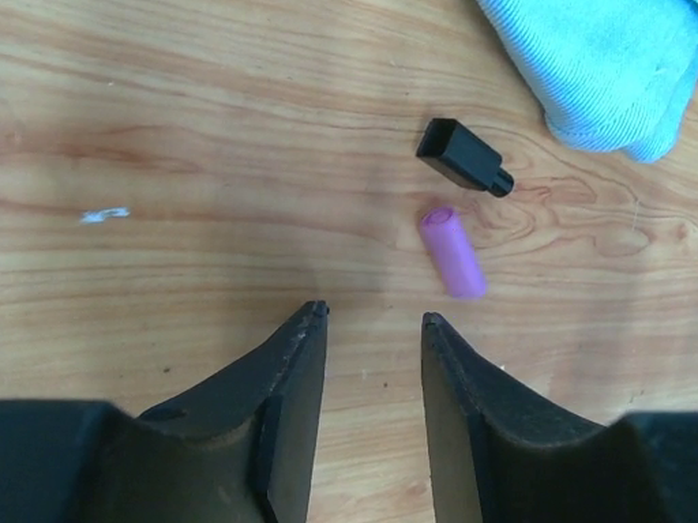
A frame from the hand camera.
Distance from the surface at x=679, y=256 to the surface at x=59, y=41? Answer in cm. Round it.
About 28 centimeters
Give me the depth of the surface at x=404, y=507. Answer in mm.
About 192 millimeters
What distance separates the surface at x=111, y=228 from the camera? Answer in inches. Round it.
About 5 inches
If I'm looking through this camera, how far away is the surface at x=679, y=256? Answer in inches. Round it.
About 10 inches
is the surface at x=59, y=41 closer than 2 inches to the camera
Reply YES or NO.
NO
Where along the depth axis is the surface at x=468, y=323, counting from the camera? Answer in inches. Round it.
About 7 inches
